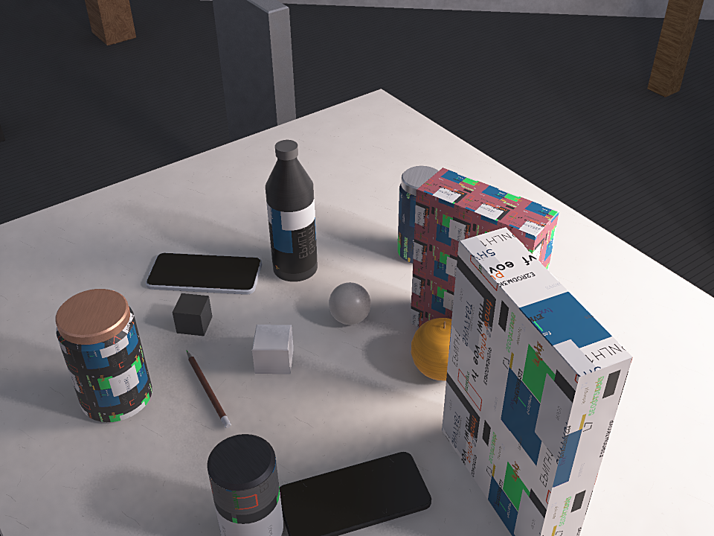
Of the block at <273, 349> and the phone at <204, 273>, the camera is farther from the phone.
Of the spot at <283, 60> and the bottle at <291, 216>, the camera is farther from the spot at <283, 60>.
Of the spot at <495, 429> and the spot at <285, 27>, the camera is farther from the spot at <285, 27>.
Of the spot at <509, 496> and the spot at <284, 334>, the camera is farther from the spot at <284, 334>.
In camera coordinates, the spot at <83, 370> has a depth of 91.4 centimetres.
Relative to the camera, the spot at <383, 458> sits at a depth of 92.4 centimetres.
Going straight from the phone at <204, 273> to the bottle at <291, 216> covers 17.0 centimetres.
